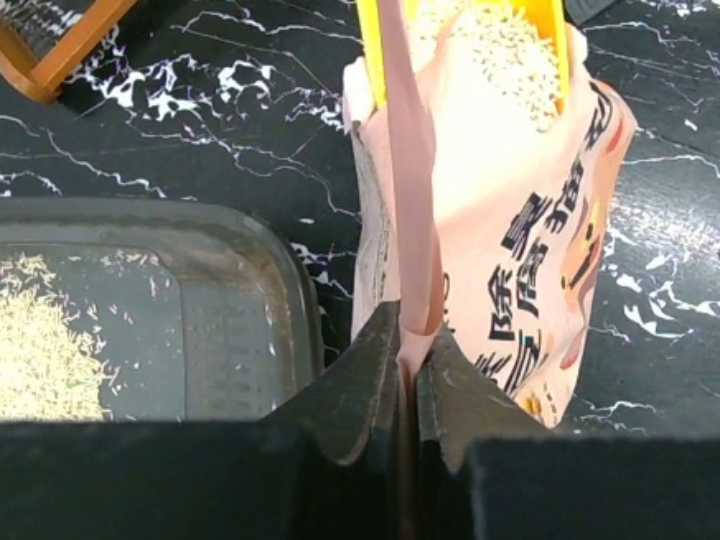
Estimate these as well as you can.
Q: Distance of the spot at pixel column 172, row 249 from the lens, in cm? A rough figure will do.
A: 36cm
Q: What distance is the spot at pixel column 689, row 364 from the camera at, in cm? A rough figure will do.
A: 36cm
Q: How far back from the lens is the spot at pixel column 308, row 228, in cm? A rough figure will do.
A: 43cm
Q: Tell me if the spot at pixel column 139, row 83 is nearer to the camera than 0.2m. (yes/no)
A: no
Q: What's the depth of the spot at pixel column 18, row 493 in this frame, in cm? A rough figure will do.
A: 3cm
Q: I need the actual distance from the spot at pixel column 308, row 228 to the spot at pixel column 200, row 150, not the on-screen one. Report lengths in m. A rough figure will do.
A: 0.10m
